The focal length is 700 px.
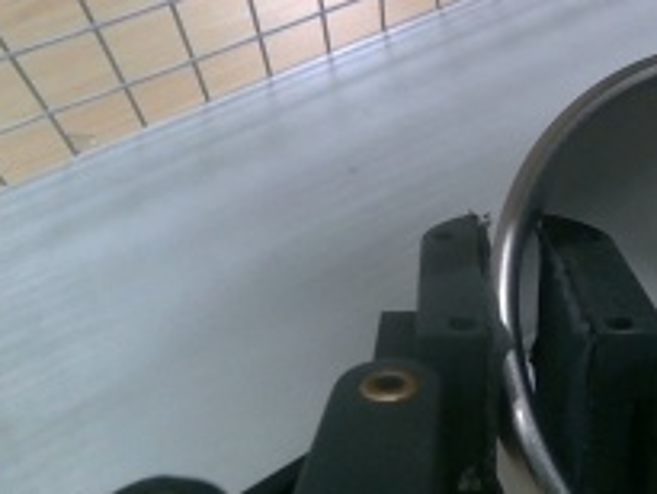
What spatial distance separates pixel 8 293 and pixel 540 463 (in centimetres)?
20.0

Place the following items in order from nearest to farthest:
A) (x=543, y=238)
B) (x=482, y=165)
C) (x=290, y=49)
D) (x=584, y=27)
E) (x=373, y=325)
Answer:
(x=543, y=238) → (x=373, y=325) → (x=482, y=165) → (x=584, y=27) → (x=290, y=49)

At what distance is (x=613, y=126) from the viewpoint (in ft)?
0.446

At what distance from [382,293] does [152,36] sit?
0.169m

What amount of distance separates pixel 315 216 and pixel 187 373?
0.064 metres

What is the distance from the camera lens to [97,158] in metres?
0.260

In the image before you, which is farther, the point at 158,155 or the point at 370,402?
the point at 158,155

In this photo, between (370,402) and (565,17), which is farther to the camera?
(565,17)

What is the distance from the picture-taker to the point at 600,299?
81 millimetres

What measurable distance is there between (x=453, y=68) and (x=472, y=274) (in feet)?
0.622

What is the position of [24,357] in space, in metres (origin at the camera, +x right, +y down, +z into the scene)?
(-0.088, 0.032, 0.223)

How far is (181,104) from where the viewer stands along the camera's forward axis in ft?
0.941

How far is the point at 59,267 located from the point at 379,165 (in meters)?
0.109

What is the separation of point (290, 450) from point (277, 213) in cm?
7.9

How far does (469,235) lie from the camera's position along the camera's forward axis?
109 mm

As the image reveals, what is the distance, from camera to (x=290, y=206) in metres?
0.240

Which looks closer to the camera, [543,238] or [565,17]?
[543,238]

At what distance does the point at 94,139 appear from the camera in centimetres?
27.3

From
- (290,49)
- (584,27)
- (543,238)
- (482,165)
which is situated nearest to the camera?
(543,238)

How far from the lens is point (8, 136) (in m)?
0.290

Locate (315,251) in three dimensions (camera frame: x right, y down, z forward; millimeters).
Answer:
(-3, 1, 229)

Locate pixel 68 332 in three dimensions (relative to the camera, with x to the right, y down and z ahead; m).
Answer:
(-0.077, 0.025, 0.225)

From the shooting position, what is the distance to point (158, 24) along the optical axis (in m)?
0.317
